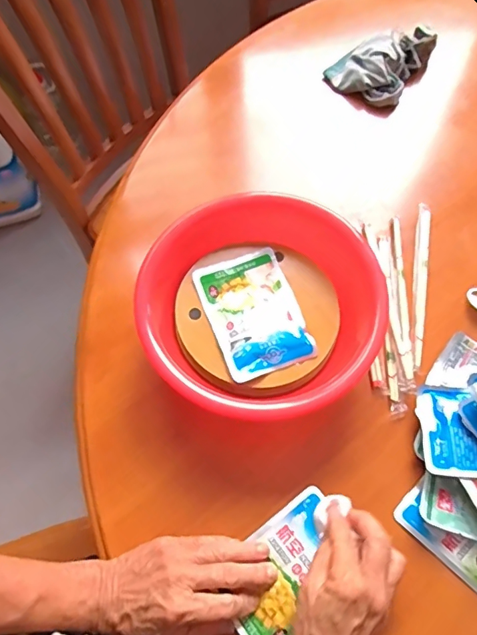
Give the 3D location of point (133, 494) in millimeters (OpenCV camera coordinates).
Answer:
(-97, 165, 447)

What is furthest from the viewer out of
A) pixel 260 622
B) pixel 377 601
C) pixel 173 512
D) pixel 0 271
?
pixel 0 271

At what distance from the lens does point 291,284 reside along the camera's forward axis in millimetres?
515

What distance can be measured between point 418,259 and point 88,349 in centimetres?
37.3

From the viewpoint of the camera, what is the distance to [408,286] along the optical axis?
52.3 cm

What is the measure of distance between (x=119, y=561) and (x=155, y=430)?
119mm

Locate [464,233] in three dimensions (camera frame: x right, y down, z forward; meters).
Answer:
(0.267, -0.099, 0.569)

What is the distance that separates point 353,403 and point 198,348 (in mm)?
164

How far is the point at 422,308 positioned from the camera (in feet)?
1.680

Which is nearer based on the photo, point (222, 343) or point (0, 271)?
point (222, 343)

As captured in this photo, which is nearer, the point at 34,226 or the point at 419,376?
the point at 419,376

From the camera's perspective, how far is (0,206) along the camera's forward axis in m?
1.393

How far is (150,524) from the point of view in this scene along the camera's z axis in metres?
0.435

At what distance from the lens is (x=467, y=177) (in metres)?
0.610

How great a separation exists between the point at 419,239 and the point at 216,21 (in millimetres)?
1347

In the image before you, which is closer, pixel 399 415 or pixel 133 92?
pixel 399 415

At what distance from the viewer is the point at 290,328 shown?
18.79 inches

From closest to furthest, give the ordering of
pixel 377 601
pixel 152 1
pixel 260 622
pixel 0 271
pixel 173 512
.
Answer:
pixel 377 601
pixel 260 622
pixel 173 512
pixel 152 1
pixel 0 271

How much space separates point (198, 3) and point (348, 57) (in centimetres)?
108.0

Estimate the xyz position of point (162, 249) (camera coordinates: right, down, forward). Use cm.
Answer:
(-7.5, -6.7, 48.1)

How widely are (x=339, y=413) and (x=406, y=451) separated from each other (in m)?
0.071

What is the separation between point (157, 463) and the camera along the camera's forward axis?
460 millimetres

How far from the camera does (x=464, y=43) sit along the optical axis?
703mm
